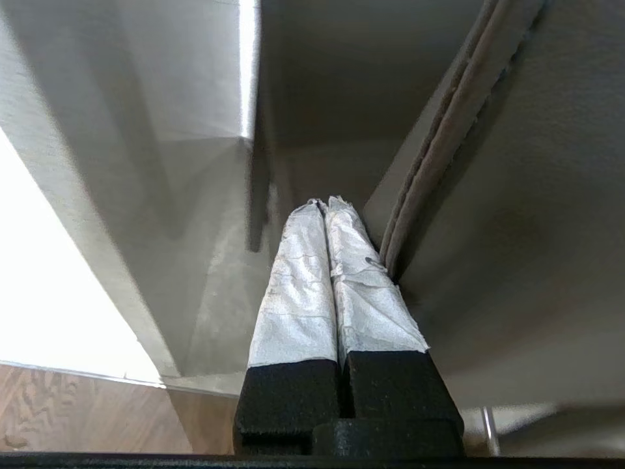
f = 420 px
> What is the distance between the camera and the point at (171,240)? Report lengths in millimeters. Just the number.
567
> Where along the depth axis is the point at (43,75), counting from the camera? Report lengths in millimeters. Just the number.
249
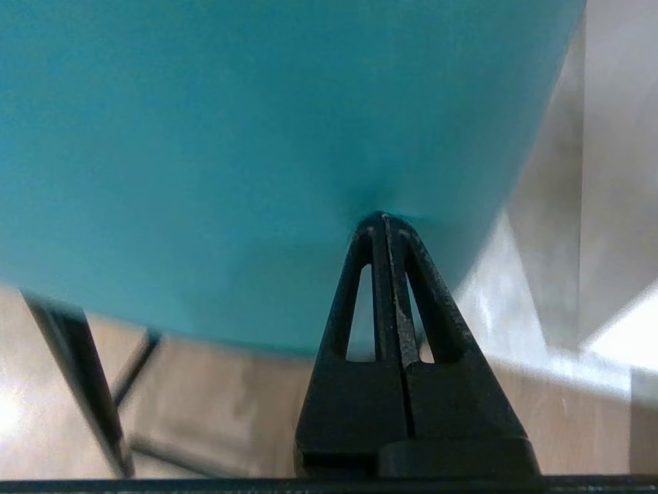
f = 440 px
> What is the distance between the camera and the point at (282,395)? Report lengths in millimeters. Just the number.
817
> Where along the depth axis is the point at (575,269), counting from the camera? Report lengths in millimeters. Just the number.
911
